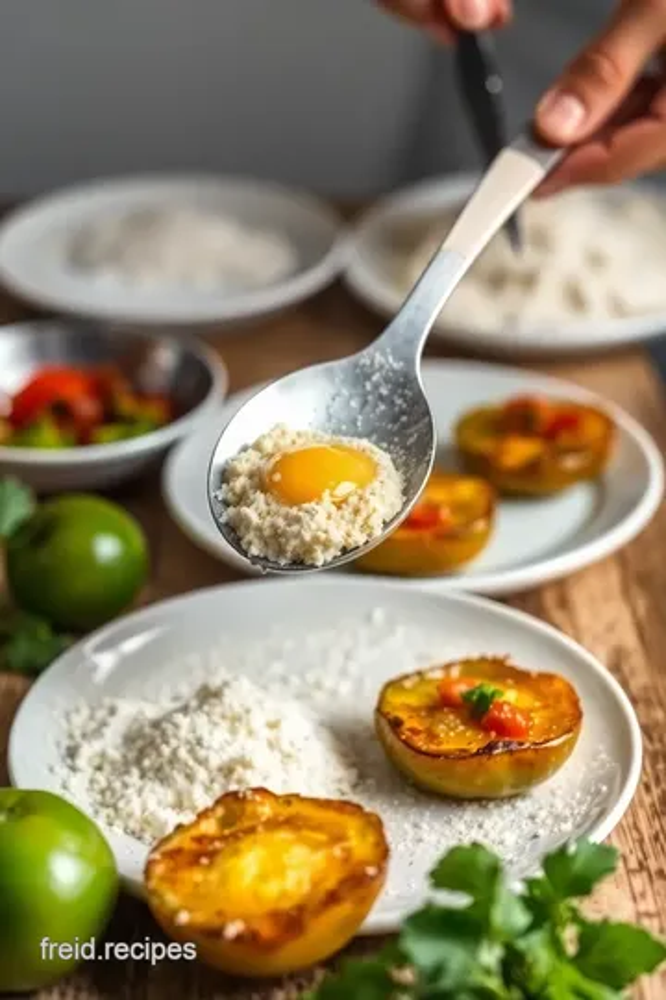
Question: Determine whether the golden fried tomato slice @ (269, 880) is wider than 4.8 cm.
Answer: yes

Question: With the gripper opened to 4 cm, will the whole green tomato @ (76, 562) fit between the fingers?
Answer: no

Question: Give the depth of the golden fried tomato slice @ (269, 880) relative to the camera. Measure in cm. A rough figure will do. Tell me briefly.
Answer: Estimated at 76 cm.

Question: From the camera, how far is the spoon handle @ (468, 239)? Measure in cm. A rough figure will do. Tell me briefly.
Answer: Somewhere near 91 cm.

